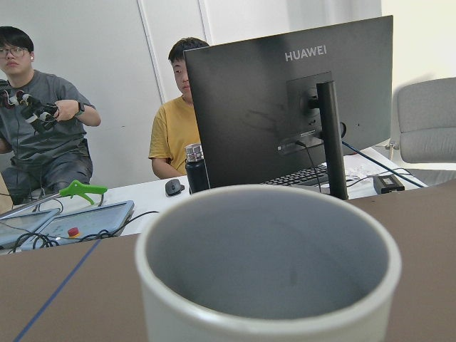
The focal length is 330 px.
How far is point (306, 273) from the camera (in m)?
0.142
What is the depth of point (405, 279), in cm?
43.0
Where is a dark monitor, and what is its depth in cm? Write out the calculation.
Pixel: (254, 85)
Edges: (287, 32), (311, 167)
Size in pixels = √((311 − 287)² + (167 − 32)²) = 137 px
True size ≈ 31.6 cm
Depth = focal length × true size / size in pixels = 330 × 31.6 / 137 = 76.1 cm
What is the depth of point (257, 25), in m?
2.359
